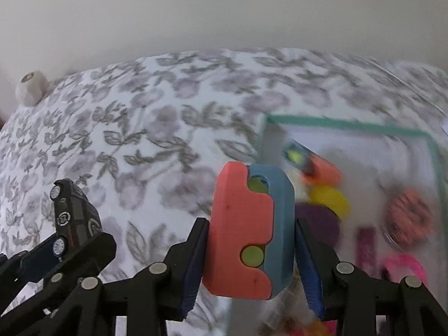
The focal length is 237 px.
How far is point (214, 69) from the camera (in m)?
0.408
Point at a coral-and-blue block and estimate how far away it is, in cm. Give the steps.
Pixel: (250, 233)
Edge pixels: (209, 226), (294, 237)
Apparent size = sqrt((294 - 209)^2 + (237 - 226)^2) = 86 px
True size ≈ 4.1 cm
Depth = focal length * true size / apparent size = 237 * 4.1 / 86 = 11.3 cm
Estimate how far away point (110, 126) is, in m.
0.362
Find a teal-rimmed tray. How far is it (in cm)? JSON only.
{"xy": [351, 127], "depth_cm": 28.0}
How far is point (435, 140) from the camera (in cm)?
27.9
